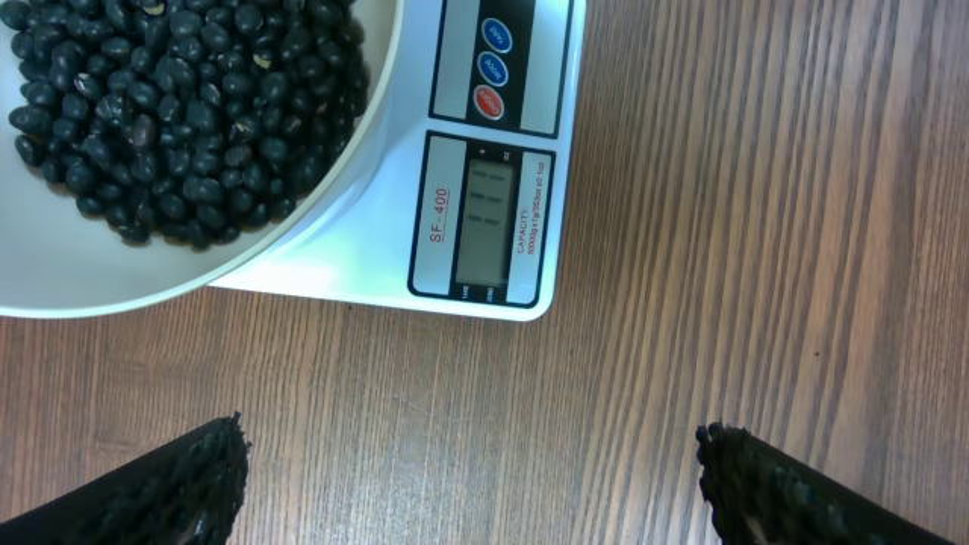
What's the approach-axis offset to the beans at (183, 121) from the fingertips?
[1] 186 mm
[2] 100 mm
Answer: [2] 100 mm
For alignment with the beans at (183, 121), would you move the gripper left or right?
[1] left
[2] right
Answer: [1] left
